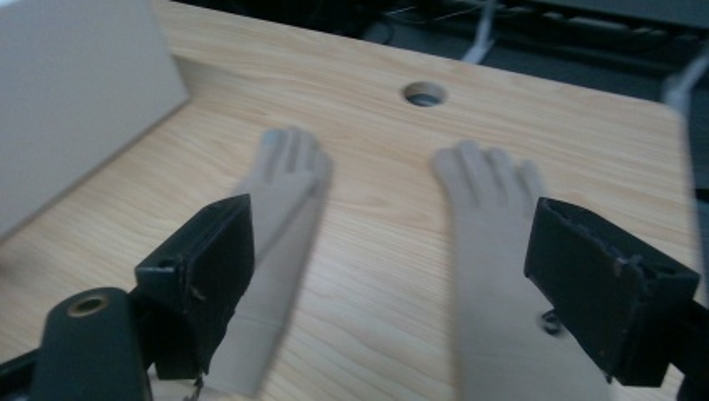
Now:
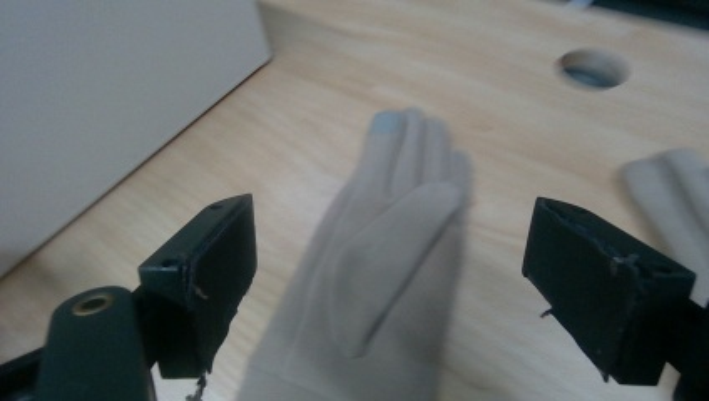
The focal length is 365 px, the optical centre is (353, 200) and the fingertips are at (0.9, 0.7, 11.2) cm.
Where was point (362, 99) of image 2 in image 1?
[257, 124]
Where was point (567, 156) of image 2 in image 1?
[400, 151]
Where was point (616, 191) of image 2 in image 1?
[428, 171]
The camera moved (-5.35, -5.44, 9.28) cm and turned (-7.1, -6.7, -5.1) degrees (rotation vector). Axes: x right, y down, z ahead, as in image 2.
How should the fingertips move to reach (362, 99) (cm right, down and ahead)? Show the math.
Same point in image 1: (257, 124)
Lens distortion: small
Corrected for the turn = (257, 124) rotated by (7.1, 6.7, 5.1) degrees = (308, 71)
Shift in x = 308 - 362 = -54 px
Pixels from centre = 308 - 353 = -45 px
Depth = (focal length * move right - pixels from centre * move ahead) / shift = (365 * (-5.35) - (-45) * 9.28) / (-54) = (-1952.75 - (-417.6)) / (-54) = -1535.15 / (-54) = 28.4 cm
Right of the camera = (x - centre x) * depth / focal length = (362 - 353) * 28.4 / 365 = 0.7 cm
Down from the camera = (y - centre y) * depth / focal length = (99 - 200) * 28.4 / 365 = -7.9 cm
From the fingertips = (right, down, depth) - fingertips = (0.7, -7.9, 28.4) - (0.9, 0.7, 11.2) = (-0.2, -8.6, 17.2) cm
Between the fingers? no
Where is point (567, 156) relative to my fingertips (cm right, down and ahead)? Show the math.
Same point in image 1: (400, 151)
Lens distortion: small
Corrected for the turn = (400, 151) rotated by (7.1, 6.7, 5.1) degrees = (452, 109)
Shift in x = 452 - 567 = -115 px
Pixels from centre = 452 - 353 = 99 px
Depth = (focal length * move right - pixels from centre * move ahead) / shift = (365 * (-5.35) - 99 * 9.28) / (-115) = (-1952.75 - 918.72) / (-115) = -2871.47 / (-115) = 25.0 cm
Right of the camera = (x - centre x) * depth / focal length = (567 - 353) * 25.0 / 365 = 14.7 cm
Down from the camera = (y - centre y) * depth / focal length = (156 - 200) * 25.0 / 365 = -3.0 cm
From the fingertips = (right, down, depth) - fingertips = (14.7, -3.0, 25.0) - (0.9, 0.7, 11.2) = (13.8, -3.7, 13.8) cm
Between the fingers? no
